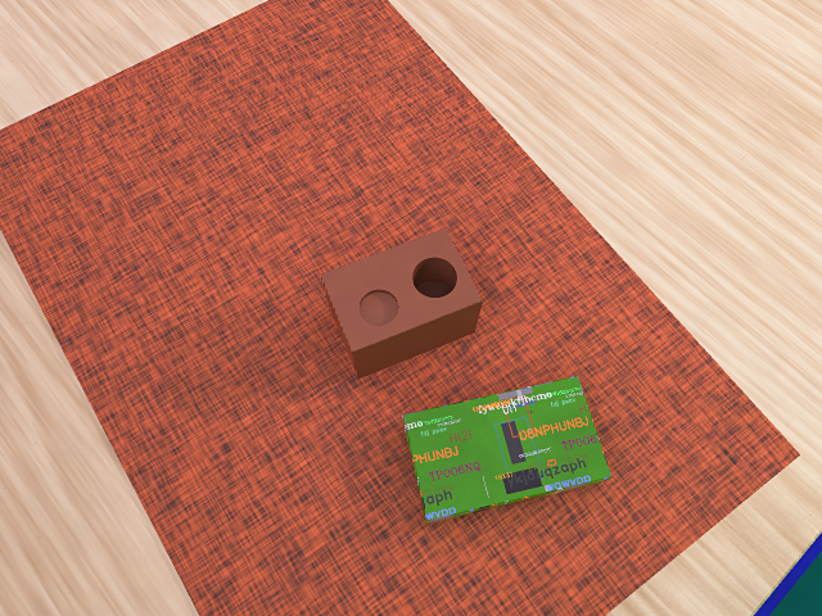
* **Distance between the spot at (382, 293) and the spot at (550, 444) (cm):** 14.3
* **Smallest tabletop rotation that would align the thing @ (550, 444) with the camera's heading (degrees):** 77
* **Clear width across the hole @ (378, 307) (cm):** 2.5
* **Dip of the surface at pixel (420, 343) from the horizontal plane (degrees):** 90
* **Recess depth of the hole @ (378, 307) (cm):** 0.4
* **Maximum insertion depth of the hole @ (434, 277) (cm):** 3.5
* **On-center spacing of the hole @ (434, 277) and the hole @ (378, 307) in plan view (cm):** 4.1
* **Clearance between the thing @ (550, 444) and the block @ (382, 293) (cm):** 4.0
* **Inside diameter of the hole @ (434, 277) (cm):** 2.9
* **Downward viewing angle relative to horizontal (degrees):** 67
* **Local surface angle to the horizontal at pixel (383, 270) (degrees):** 0
